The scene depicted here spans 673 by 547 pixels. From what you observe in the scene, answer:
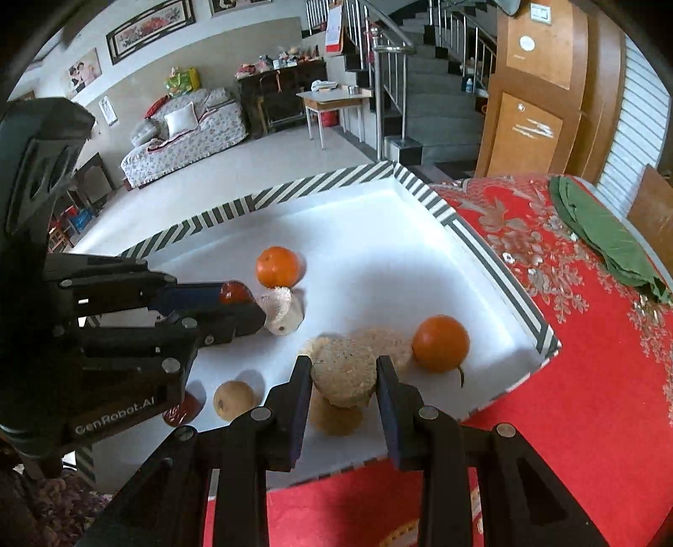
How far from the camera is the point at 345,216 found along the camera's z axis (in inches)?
9.21

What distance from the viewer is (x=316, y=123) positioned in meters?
2.368

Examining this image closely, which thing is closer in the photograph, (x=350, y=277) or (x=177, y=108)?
(x=350, y=277)

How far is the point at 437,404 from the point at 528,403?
6.7 centimetres

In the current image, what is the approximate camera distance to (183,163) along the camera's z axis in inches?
91.92

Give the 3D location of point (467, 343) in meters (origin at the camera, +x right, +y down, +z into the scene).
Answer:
(0.069, 0.024, 0.126)

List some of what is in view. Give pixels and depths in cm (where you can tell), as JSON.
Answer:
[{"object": "small tan round fruit", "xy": [234, 399], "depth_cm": 12.6}, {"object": "red patterned cloth", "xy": [589, 378]}]

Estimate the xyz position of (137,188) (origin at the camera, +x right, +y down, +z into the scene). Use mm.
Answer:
(-2573, -1412, 2354)

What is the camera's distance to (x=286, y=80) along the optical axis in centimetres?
209.8

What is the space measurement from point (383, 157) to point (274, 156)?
3.312 feet

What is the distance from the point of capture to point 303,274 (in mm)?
198

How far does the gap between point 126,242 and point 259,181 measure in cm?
129.8

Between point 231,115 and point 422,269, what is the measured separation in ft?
10.357

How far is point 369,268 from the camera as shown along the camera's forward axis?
196 millimetres

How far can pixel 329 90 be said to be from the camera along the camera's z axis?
190.9 centimetres

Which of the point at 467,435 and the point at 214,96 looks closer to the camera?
the point at 467,435

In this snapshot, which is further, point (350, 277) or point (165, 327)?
point (350, 277)

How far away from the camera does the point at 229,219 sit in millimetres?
219
